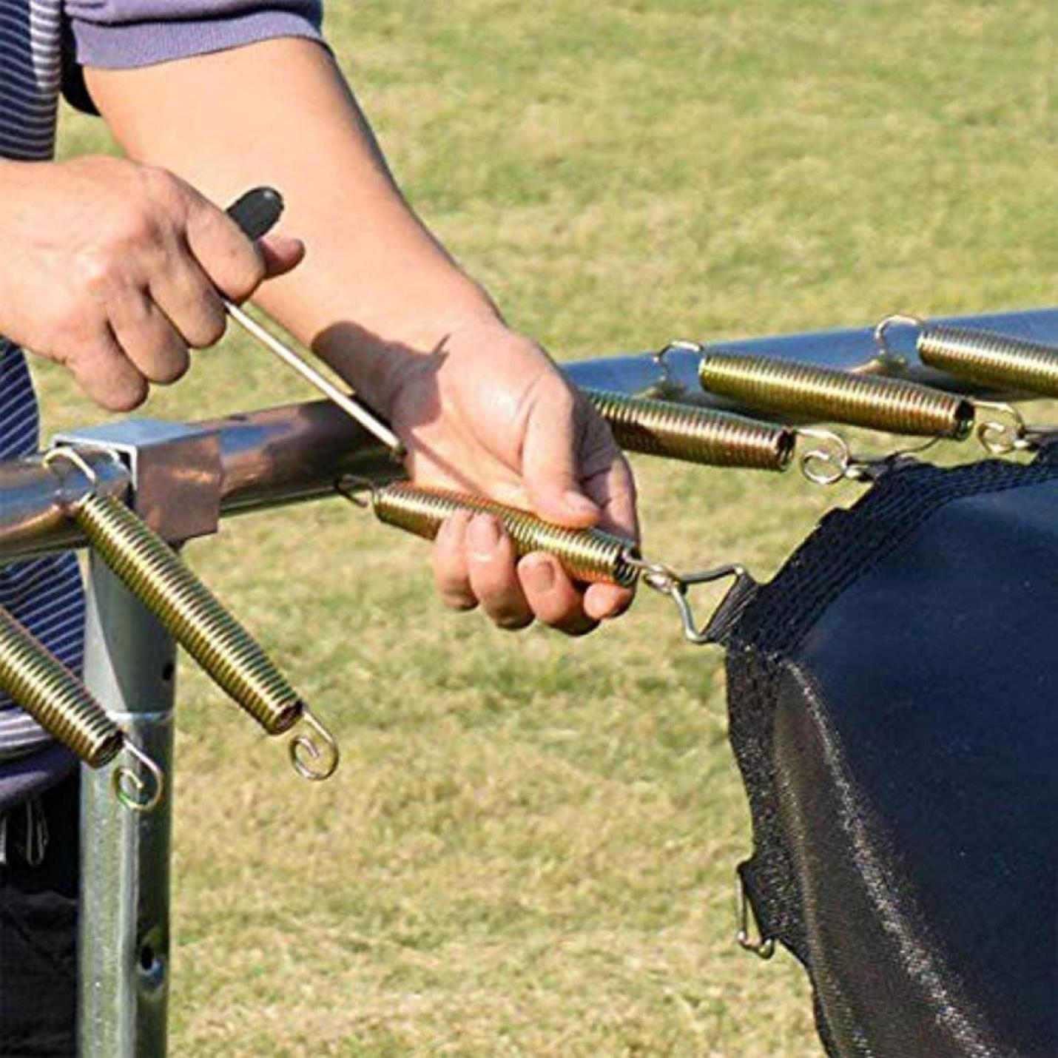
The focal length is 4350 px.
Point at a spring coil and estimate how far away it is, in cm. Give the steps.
Pixel: (838, 395)
Endpoints: (698, 369), (971, 420)
Span in the image = √((971 − 698)² + (420 − 369)²) = 278 px
Real span ≈ 11.9 cm
Depth = focal length × real span / span in the image = 4350 × 11.9 / 278 = 186.2 cm
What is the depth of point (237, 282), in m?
1.717
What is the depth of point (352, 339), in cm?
195.8
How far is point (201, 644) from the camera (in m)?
1.690
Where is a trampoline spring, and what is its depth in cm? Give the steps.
Pixel: (544, 536)
Endpoints: (337, 482), (725, 597)
Span in the image = √((725 − 337)² + (597 − 482)²) = 405 px
Real span ≈ 16.3 cm
Depth = focal length × real span / span in the image = 4350 × 16.3 / 405 = 175.1 cm
